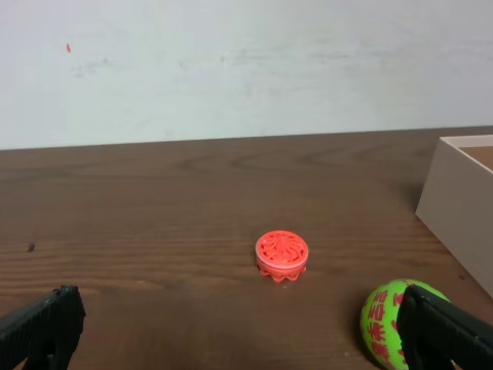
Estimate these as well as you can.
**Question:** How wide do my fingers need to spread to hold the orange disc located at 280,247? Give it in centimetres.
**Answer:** 5.0 centimetres.

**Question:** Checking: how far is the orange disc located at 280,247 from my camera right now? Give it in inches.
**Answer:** 13.1 inches.

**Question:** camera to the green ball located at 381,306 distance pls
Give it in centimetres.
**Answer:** 23.2 centimetres.

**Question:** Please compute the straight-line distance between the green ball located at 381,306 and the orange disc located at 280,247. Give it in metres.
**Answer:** 0.118 metres.

